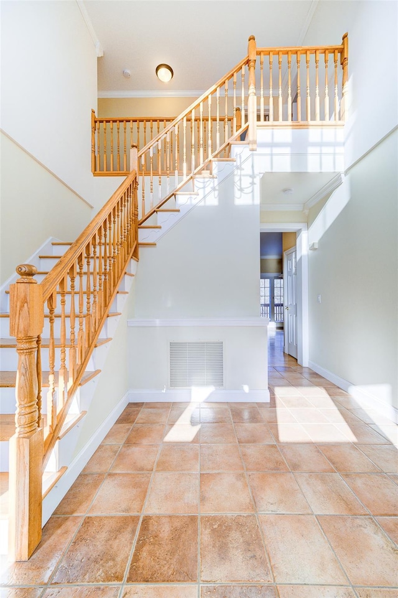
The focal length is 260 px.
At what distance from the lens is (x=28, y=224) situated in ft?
8.40

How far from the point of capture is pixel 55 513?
4.50 feet

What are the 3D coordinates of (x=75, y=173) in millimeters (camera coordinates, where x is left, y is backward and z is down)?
(1612, -3438, -1640)

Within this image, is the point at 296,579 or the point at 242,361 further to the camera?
the point at 242,361

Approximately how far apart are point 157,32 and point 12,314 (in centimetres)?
488

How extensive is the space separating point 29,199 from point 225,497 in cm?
296

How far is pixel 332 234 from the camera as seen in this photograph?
338cm

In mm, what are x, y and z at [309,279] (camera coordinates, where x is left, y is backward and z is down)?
(-1741, -4152, -314)

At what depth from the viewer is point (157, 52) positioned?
4.26m

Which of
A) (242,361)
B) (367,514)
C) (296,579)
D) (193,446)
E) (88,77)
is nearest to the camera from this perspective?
(296,579)

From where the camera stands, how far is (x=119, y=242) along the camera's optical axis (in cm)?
243

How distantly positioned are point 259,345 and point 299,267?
2091mm

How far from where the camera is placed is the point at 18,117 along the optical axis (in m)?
2.38

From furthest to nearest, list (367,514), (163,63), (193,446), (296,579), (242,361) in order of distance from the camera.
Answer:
(163,63)
(242,361)
(193,446)
(367,514)
(296,579)

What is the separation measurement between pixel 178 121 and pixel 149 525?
11.5ft

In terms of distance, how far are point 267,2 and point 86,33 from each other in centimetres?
252

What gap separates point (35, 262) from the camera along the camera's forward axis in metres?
2.63

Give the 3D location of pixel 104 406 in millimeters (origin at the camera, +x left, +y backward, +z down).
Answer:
(769, -2135, 867)

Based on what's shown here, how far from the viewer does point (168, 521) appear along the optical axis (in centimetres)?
131

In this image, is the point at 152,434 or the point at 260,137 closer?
the point at 152,434

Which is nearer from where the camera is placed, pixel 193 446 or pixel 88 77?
pixel 193 446

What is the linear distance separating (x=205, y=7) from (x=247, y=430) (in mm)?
5259

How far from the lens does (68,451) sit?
152cm
